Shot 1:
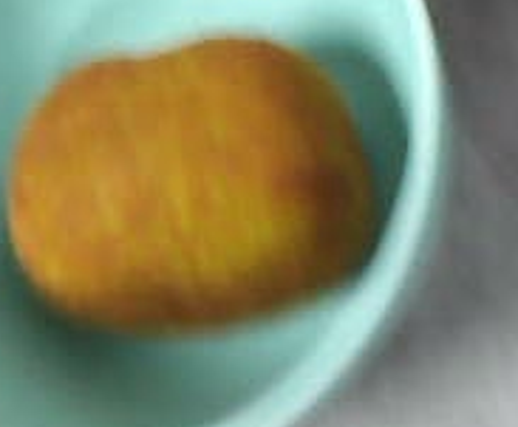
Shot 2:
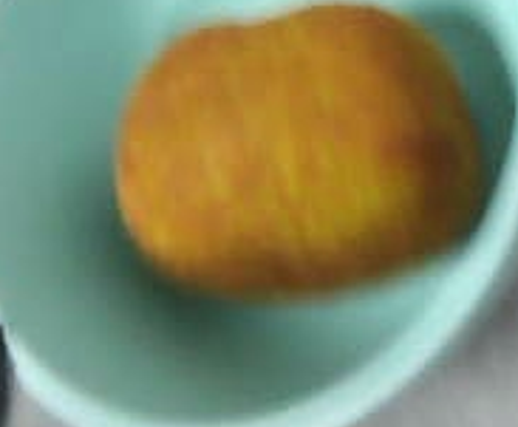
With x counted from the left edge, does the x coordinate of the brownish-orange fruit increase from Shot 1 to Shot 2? yes
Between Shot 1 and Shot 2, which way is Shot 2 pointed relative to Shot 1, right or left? left
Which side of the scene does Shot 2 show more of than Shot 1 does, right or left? left
